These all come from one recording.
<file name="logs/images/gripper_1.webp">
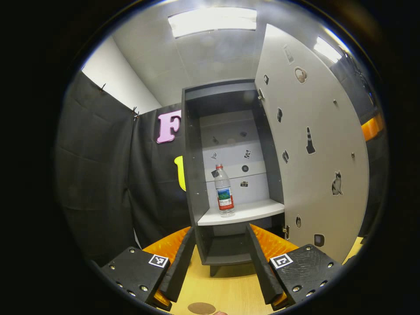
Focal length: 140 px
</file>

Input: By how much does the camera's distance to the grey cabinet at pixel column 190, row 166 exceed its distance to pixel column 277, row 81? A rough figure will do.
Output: about 0.22 meters
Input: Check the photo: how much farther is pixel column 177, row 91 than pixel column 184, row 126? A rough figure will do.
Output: about 2.38 meters
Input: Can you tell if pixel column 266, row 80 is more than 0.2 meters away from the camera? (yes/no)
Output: yes
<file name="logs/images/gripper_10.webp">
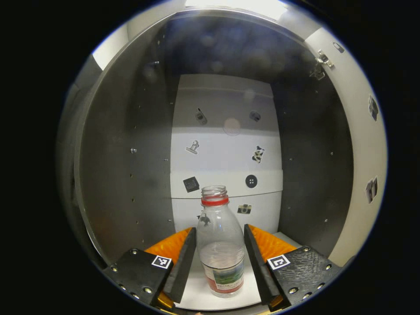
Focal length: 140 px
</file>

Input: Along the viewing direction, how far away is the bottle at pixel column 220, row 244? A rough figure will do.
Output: about 0.11 meters
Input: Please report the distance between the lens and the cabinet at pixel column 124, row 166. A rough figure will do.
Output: about 0.15 meters
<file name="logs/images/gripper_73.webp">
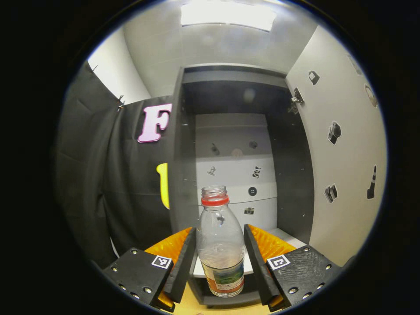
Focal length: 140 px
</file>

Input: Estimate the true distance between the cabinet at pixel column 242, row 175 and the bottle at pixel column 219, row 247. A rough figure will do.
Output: about 0.50 meters
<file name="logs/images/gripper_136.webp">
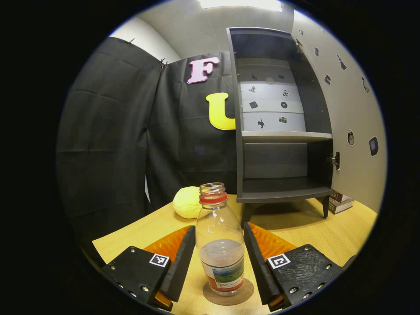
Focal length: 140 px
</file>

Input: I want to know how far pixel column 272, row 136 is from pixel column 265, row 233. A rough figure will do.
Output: about 0.36 meters
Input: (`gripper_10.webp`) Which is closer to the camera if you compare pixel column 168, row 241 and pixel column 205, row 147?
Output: pixel column 168, row 241
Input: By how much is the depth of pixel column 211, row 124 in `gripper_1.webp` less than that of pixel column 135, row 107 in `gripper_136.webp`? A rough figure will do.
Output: 0.19 meters
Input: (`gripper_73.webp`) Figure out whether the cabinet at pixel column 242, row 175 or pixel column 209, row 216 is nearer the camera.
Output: pixel column 209, row 216
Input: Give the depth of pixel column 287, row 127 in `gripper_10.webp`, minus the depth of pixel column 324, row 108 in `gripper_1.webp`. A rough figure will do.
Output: 0.20 meters
